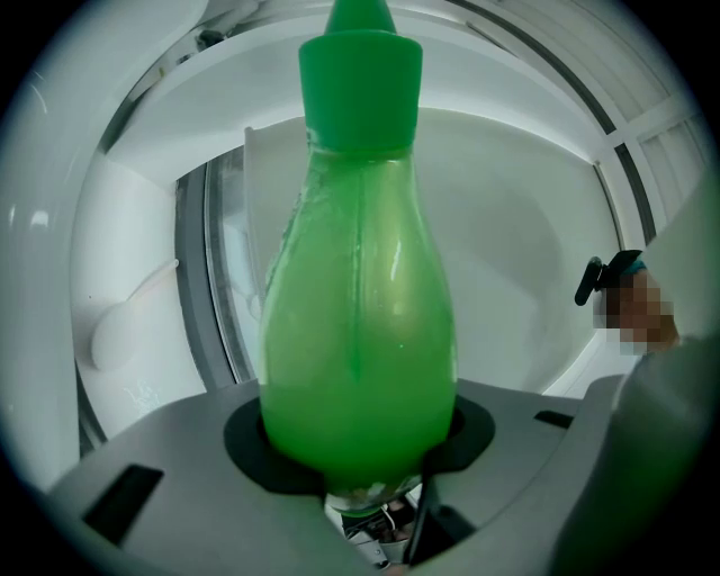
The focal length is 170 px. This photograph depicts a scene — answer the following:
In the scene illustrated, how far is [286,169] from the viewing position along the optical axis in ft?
0.809

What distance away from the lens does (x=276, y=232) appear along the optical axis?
0.253 meters
